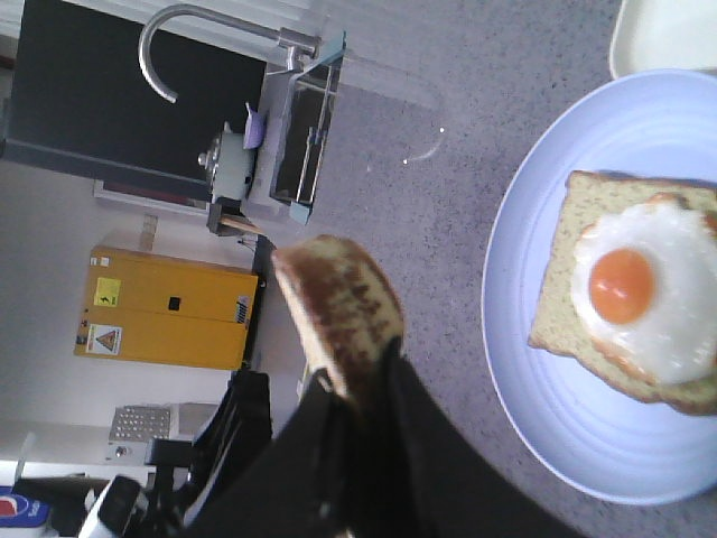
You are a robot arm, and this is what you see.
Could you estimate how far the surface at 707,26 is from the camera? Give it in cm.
The camera sees the surface at 707,26 at a depth of 29.7 cm.
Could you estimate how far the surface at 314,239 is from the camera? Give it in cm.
The camera sees the surface at 314,239 at a depth of 12.7 cm.
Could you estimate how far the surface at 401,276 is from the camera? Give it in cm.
The camera sees the surface at 401,276 at a depth of 61.4 cm.
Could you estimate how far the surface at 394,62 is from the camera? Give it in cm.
The camera sees the surface at 394,62 at a depth of 76.2 cm.
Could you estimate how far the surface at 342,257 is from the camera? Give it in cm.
The camera sees the surface at 342,257 at a depth of 11.9 cm.
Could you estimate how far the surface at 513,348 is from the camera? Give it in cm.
The camera sees the surface at 513,348 at a depth of 38.1 cm.
